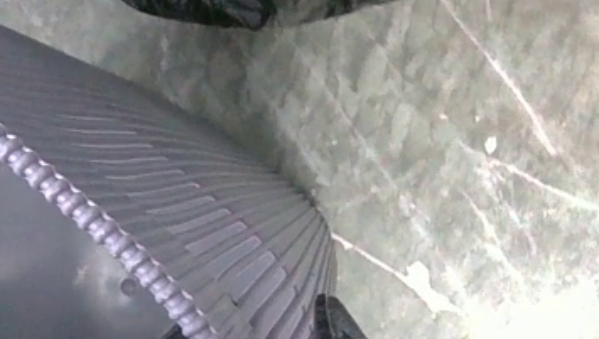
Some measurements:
### Please tell me the depth of pixel (248,59) as seen from the camera. In millimeters, please.
398 millimetres

### Tell me the distance from the camera to pixel (461,59). In millimeters, please.
383 millimetres

### What's the camera's distance to pixel (409,326) in millimeters?
392 millimetres

### From the camera's point of view, is pixel (336,198) more than 870 millimetres away? (Y/N)
N

### For the log: distance between pixel (102,17) and pixel (336,198) in millimeters?
163 millimetres

